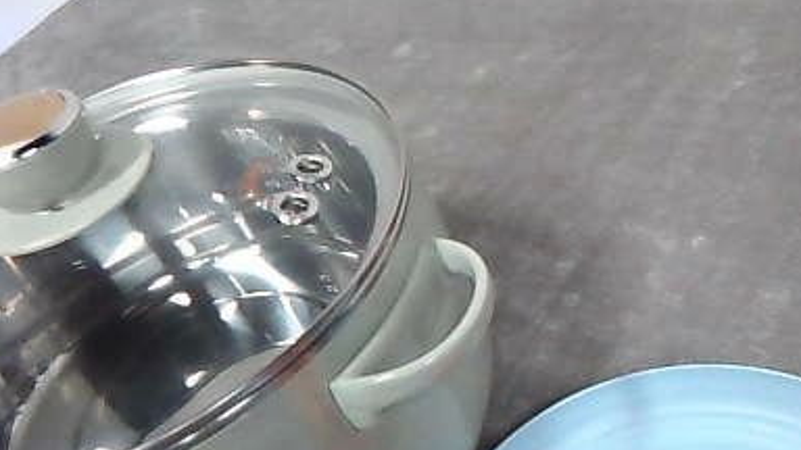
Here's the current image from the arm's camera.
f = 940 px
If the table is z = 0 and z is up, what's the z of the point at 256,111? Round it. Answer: It's 12 centimetres up.
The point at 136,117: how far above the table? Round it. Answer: It's 13 centimetres up.
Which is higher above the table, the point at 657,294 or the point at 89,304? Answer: The point at 89,304 is higher.
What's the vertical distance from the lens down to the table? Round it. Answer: The camera is at 33 centimetres.
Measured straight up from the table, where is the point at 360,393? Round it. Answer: Its height is 12 centimetres.
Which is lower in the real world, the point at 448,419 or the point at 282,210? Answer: The point at 448,419 is lower.
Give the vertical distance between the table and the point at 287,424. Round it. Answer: It's 12 centimetres up.
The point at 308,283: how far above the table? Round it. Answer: Its height is 5 centimetres.
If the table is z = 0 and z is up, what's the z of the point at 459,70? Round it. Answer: It's 0 centimetres up.
